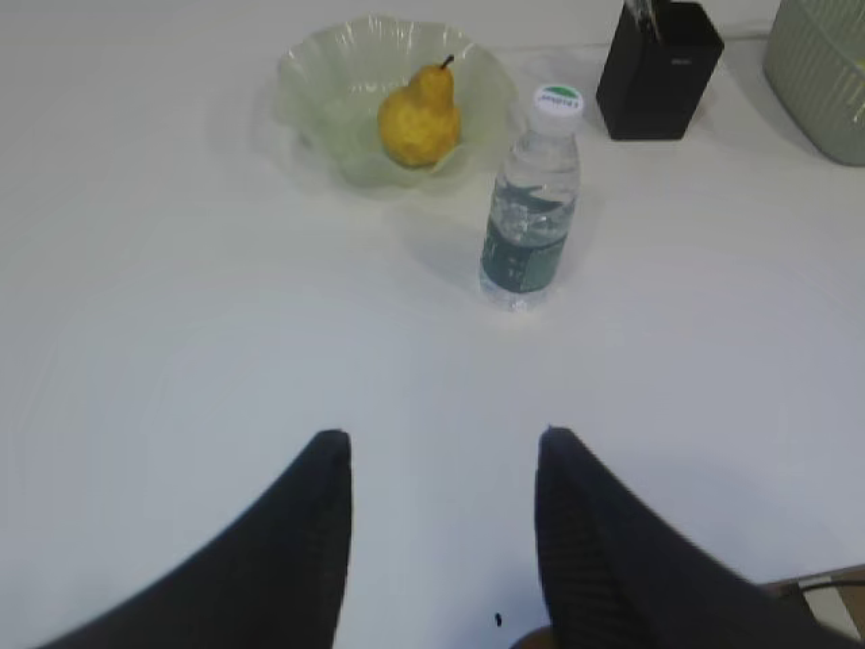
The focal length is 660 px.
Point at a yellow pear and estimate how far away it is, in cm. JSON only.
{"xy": [421, 118], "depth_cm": 55.2}
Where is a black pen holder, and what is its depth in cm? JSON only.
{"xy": [658, 70], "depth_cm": 57.8}
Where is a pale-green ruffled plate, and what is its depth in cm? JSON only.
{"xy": [314, 70], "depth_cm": 60.2}
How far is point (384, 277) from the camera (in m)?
0.521
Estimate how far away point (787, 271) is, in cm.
55.3
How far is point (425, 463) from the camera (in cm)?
43.4
